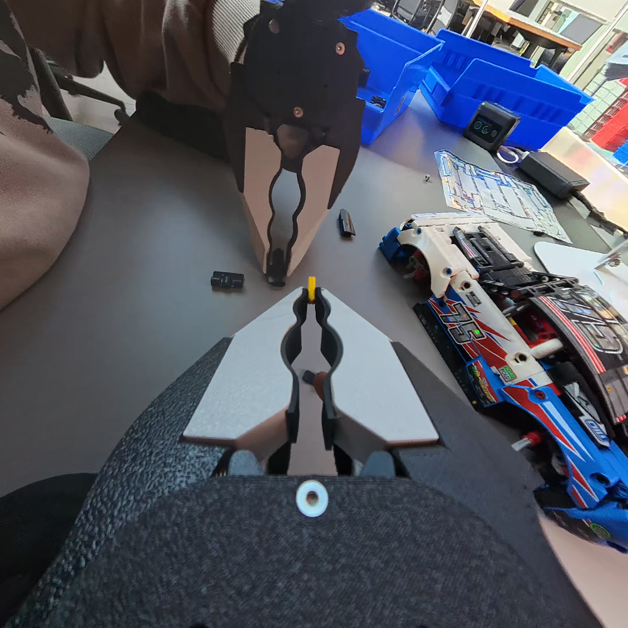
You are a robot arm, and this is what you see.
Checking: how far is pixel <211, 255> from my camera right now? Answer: 226 millimetres.
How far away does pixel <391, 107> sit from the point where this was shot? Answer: 389 millimetres.
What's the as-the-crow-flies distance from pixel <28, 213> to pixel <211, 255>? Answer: 114 millimetres.
